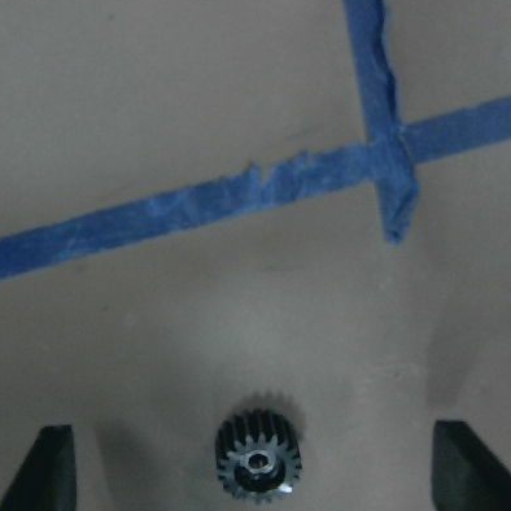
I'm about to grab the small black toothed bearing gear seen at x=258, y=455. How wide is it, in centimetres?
2.1 centimeters
